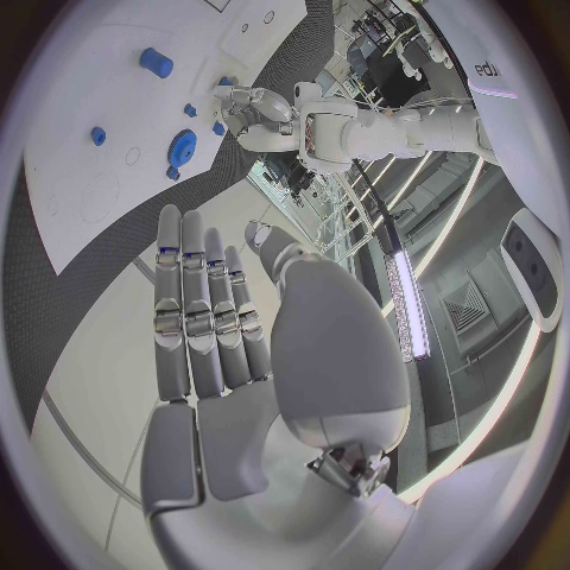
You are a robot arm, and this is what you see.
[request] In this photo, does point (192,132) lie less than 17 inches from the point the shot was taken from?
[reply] Yes
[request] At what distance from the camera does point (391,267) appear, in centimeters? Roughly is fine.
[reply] Roughly 59 centimeters
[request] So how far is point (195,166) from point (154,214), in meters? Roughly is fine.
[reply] Roughly 0.13 meters
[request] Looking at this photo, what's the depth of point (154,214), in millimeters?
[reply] Roughly 288 millimeters
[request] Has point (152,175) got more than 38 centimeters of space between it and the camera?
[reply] No
